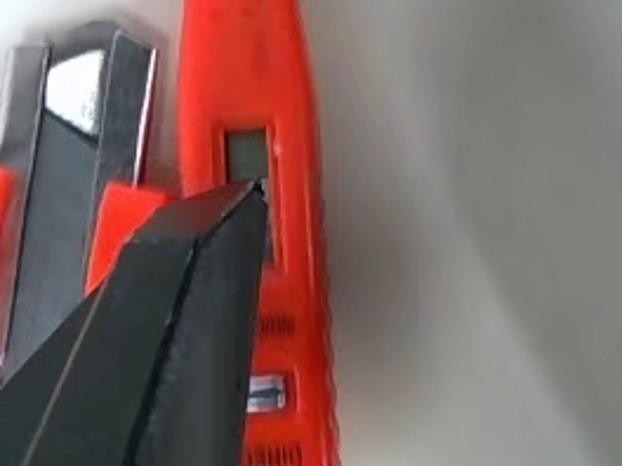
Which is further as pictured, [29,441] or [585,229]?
[585,229]

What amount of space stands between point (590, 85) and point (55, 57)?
0.07 metres

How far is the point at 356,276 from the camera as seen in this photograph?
0.13 m

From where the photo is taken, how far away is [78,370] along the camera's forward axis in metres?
0.07

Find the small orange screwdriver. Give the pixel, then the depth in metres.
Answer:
[253, 140], 0.118 metres

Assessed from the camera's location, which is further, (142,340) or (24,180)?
(24,180)

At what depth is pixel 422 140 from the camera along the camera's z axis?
0.12 metres

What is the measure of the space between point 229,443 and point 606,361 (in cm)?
5.8

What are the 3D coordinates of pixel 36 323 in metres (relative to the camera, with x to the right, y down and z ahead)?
(-0.035, 0.012, 0.126)

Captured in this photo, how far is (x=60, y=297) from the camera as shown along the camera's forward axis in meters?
0.13

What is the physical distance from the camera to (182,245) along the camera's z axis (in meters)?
0.08

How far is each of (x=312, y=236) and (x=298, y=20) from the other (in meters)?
0.03

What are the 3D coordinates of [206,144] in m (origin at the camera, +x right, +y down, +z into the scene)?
(-0.013, -0.011, 0.119)

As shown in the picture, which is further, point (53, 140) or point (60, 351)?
point (53, 140)

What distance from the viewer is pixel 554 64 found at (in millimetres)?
122

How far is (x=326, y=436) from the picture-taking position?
0.12 metres

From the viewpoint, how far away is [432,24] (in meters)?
0.12
